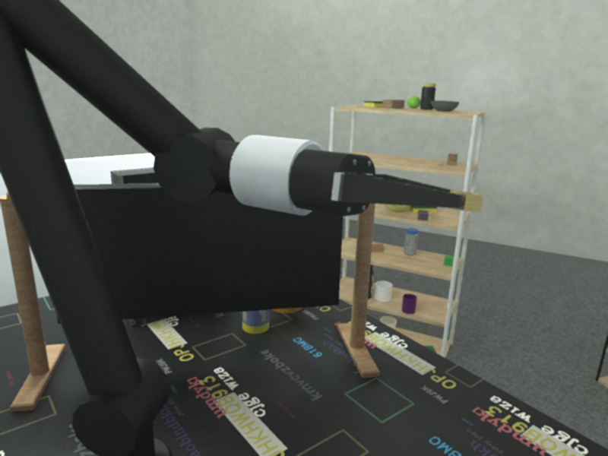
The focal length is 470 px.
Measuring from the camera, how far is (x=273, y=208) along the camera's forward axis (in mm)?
460

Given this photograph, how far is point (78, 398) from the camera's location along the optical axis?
69.6 centimetres

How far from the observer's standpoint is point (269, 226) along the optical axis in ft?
2.352

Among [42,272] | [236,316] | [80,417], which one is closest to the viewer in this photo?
[42,272]

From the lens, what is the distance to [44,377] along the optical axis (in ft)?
2.372

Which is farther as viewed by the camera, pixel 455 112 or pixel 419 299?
pixel 419 299

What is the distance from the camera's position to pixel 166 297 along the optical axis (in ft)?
2.355

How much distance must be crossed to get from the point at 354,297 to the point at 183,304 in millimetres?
283

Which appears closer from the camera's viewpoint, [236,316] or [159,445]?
[159,445]

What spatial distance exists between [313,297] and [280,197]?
14.22 inches

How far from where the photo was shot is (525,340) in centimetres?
255.6

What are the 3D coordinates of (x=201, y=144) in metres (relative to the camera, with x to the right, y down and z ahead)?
(-0.105, -0.085, 0.475)

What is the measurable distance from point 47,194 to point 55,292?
0.097 meters

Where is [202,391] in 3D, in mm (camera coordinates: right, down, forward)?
(-156, 252, 720)

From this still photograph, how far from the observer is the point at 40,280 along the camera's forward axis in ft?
4.170

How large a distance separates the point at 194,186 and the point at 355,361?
455 mm

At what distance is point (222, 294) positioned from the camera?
0.734m
